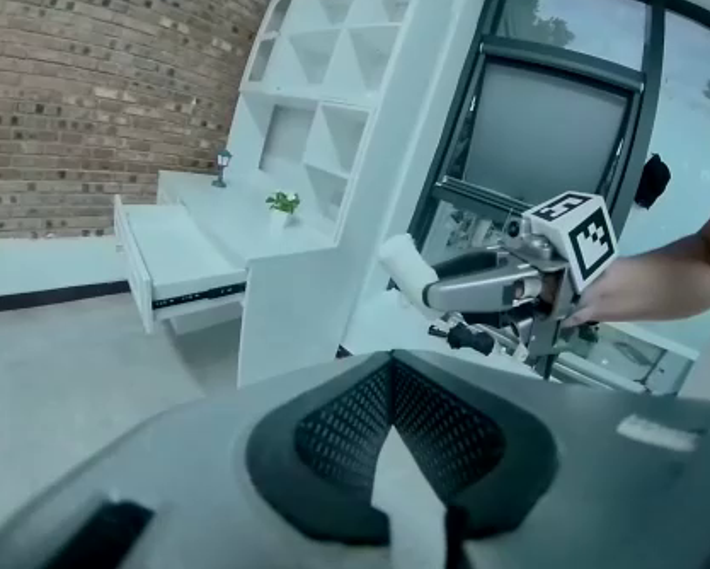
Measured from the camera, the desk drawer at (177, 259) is 0.77 m away.
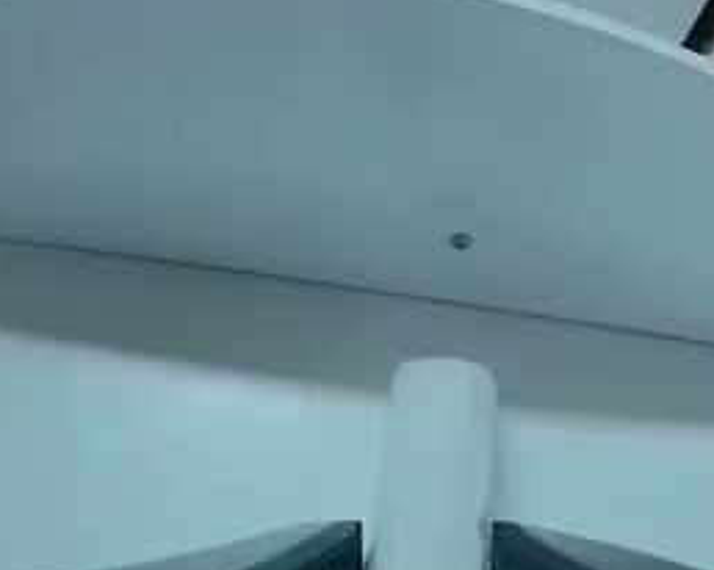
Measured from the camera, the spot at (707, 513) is 0.12 m away.
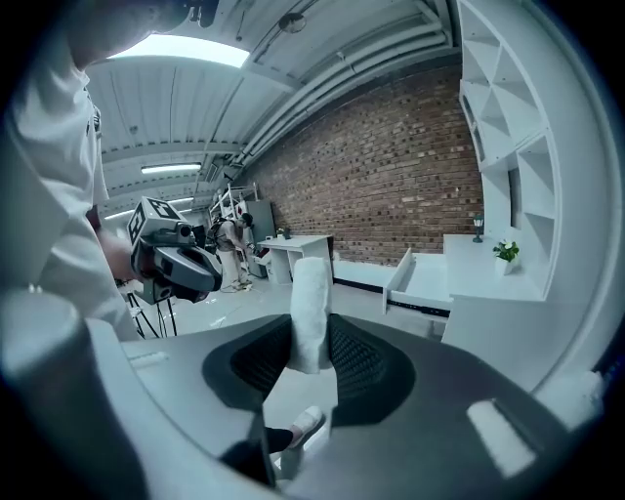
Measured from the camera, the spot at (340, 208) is 1.90 m away.
